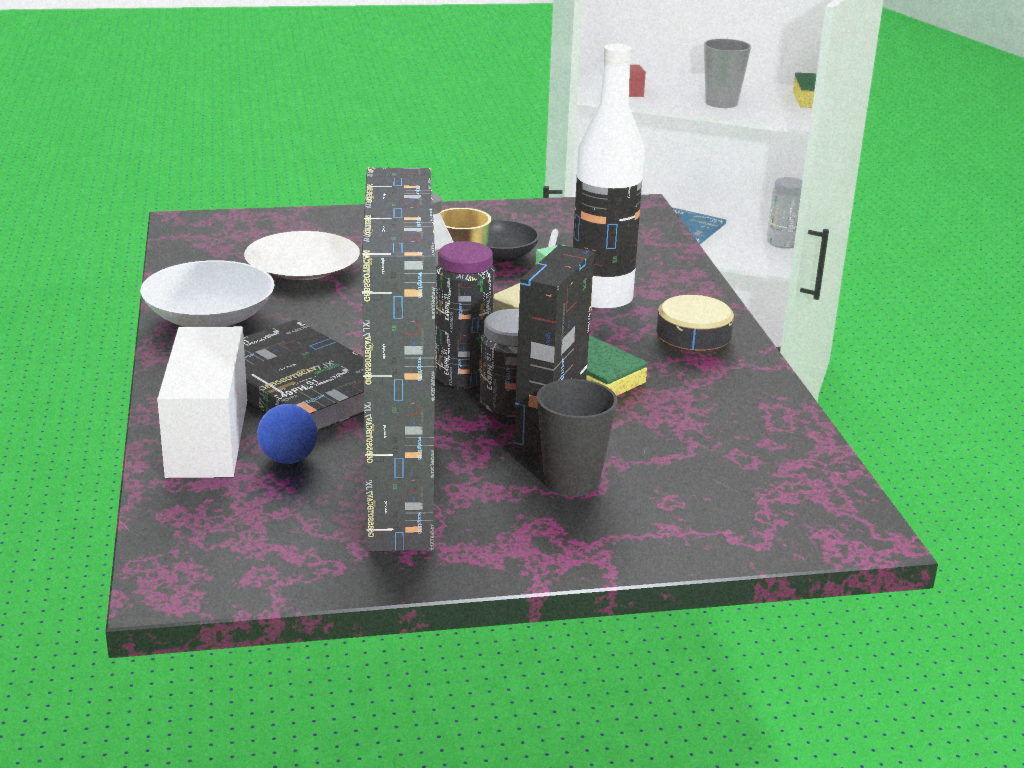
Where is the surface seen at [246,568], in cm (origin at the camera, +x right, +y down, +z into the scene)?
(-22.6, 15.7, 124.6)

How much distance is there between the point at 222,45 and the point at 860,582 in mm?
4478

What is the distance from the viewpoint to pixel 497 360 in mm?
1461

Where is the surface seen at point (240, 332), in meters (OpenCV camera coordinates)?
(-0.269, -0.051, 1.452)

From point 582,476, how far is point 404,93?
12.114 ft

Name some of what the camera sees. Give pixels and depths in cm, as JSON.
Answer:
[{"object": "bowl", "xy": [511, 239], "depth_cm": 189.1}, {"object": "can", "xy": [695, 323], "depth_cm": 162.1}]

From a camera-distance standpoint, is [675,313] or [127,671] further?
[127,671]

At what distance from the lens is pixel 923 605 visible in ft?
7.971

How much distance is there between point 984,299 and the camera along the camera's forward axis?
3.535 m

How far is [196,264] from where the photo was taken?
5.647ft

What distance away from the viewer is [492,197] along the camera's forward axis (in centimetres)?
403.8

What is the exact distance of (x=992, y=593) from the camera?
2.466 m

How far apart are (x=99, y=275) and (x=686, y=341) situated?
7.276 ft

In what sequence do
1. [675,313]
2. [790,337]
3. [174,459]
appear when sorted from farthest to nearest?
[790,337] > [675,313] > [174,459]

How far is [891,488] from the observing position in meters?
2.753

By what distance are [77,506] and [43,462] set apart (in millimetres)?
178

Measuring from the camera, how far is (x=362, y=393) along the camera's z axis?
1482 mm

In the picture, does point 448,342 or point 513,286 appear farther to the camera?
point 513,286
